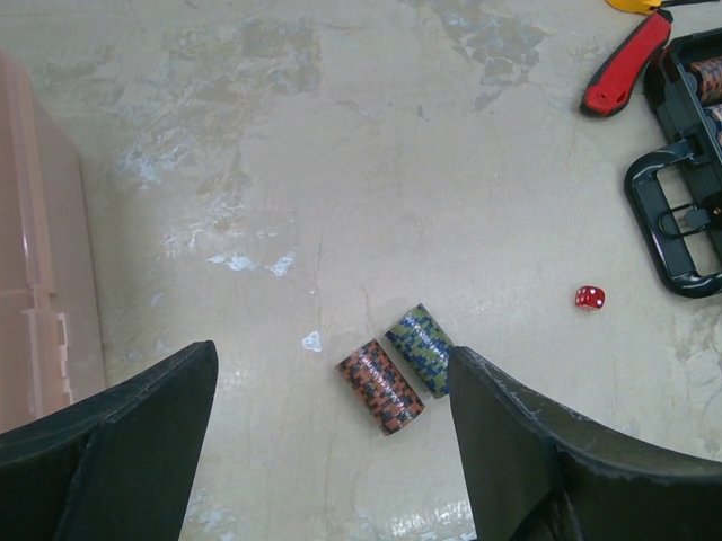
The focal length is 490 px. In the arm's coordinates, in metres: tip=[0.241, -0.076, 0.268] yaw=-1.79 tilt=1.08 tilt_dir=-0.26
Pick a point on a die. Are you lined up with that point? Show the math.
Die: pixel (590, 295)
Going straight down, the gripper lands at: (322, 376)
Gap right in the picture ≈ 0.229 m
Gap up in the picture ≈ 0.068 m
Picture right, in the arm's axes = (cos(yaw), sin(yaw)) = (cos(-1.79), sin(-1.79)) = (-0.217, -0.976)
Picture up, in the arm's axes = (-sin(yaw), cos(yaw)) = (0.976, -0.217)
Move = gap right × picture right + gap up × picture up = 0.229 × (-0.217, -0.976) + 0.068 × (0.976, -0.217) = (0.017, -0.238) m
Target = tip + move = (0.241, -0.076) + (0.017, -0.238) = (0.258, -0.314) m
Distance to move = √(0.017² + (-0.238)²) = 0.239 m
Lined up (within 0.02 m)? 0.239 ≥ 0.02, so no
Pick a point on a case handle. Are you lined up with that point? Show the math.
Case handle: pixel (696, 286)
Going straight down, the gripper lands at: (322, 376)
Gap right in the picture ≈ 0.324 m
Gap up in the picture ≈ 0.077 m
Picture right, in the arm's axes = (cos(yaw), sin(yaw)) = (cos(-1.79), sin(-1.79)) = (-0.217, -0.976)
Picture up, in the arm's axes = (-sin(yaw), cos(yaw)) = (0.976, -0.217)
Move = gap right × picture right + gap up × picture up = 0.324 × (-0.217, -0.976) + 0.077 × (0.976, -0.217) = (0.005, -0.333) m
Target = tip + move = (0.241, -0.076) + (0.005, -0.333) = (0.246, -0.409) m
Distance to move = √(0.005² + (-0.333)²) = 0.333 m
Lined up (within 0.02 m)? 0.333 ≥ 0.02, so no
